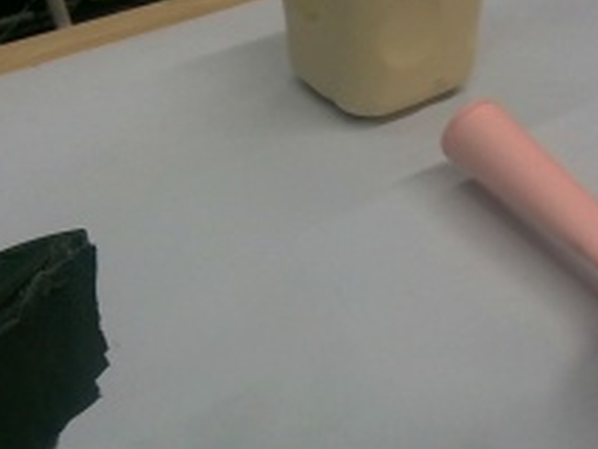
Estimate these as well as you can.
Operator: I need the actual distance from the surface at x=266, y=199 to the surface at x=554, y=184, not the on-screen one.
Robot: 122 millimeters
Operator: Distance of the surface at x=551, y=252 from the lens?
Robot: 236 millimeters
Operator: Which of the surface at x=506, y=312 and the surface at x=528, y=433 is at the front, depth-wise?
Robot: the surface at x=528, y=433
